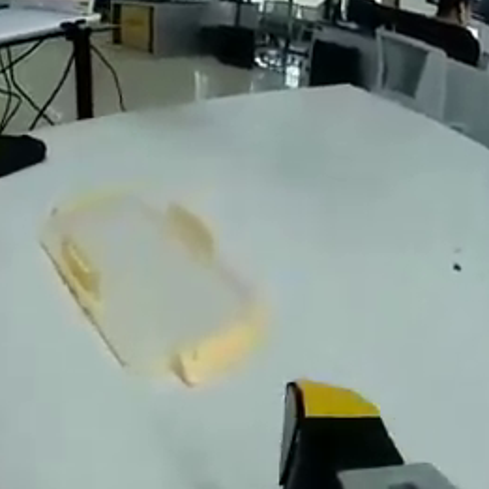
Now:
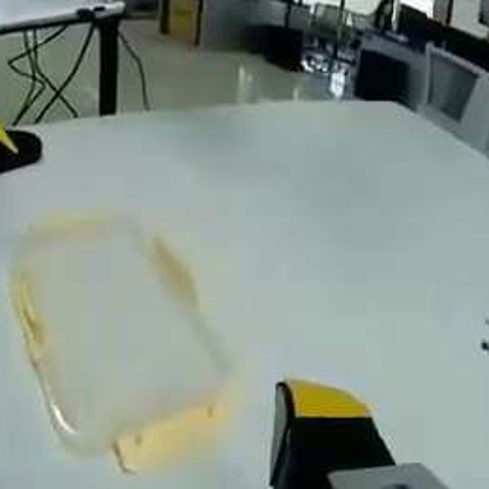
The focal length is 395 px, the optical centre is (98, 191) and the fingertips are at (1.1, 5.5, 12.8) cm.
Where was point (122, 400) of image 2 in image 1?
[171, 330]
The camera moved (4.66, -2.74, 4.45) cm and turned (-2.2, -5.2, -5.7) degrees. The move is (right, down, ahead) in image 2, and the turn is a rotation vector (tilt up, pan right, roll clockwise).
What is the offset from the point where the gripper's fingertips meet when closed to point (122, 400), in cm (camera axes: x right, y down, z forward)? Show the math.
In image 1: (171, 330)
Lens distortion: too large to triangulate
Depth by eye ≈ 19.3 cm
Right of the camera ≈ 1.3 cm
Down from the camera ≈ 11.3 cm
From the fingertips = (right, down, depth) − fingertips = (1.3, 11.3, 19.3) − (1.1, 5.5, 12.8) = (0.2, 5.8, 6.5) cm
If I closed now, would that point be between the fingertips? no
